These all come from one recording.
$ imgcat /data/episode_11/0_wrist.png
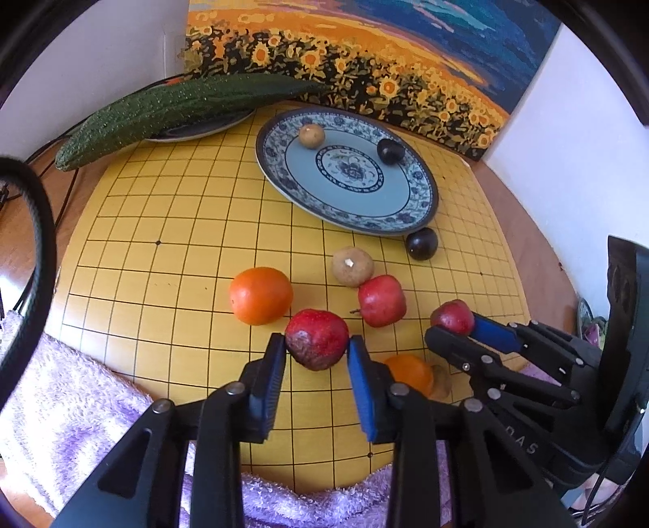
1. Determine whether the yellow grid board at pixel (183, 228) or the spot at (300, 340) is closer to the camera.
the spot at (300, 340)
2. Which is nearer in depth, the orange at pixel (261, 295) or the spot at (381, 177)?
the orange at pixel (261, 295)
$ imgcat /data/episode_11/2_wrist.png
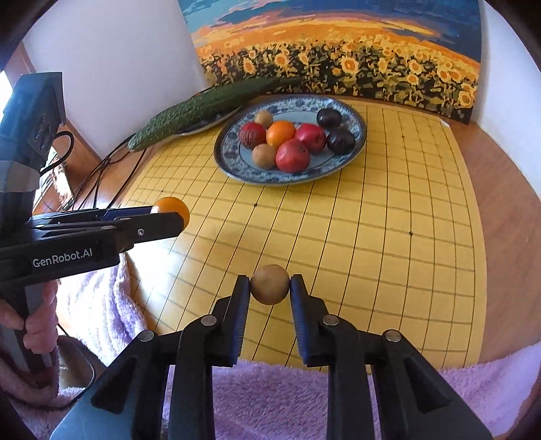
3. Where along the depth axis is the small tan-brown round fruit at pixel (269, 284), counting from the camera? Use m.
0.112 metres
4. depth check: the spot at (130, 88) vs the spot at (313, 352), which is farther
the spot at (130, 88)
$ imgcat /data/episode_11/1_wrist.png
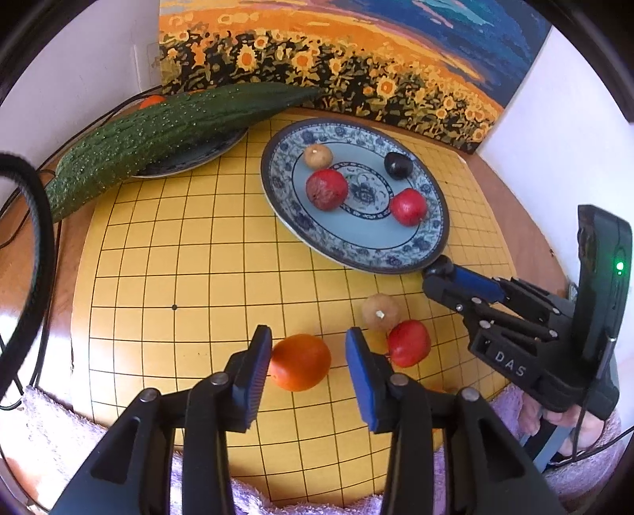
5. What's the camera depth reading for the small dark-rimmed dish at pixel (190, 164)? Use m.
0.167 metres
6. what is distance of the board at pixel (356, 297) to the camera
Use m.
0.168 metres
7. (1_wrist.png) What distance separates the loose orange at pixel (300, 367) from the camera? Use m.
0.115 metres
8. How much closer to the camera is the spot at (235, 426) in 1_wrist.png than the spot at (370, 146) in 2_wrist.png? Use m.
0.136 metres
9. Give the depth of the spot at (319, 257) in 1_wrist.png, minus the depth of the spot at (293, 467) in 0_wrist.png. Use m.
0.064 metres
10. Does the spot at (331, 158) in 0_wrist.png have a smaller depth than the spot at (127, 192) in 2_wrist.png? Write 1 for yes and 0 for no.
1
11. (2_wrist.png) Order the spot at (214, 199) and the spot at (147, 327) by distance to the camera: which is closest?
the spot at (147, 327)
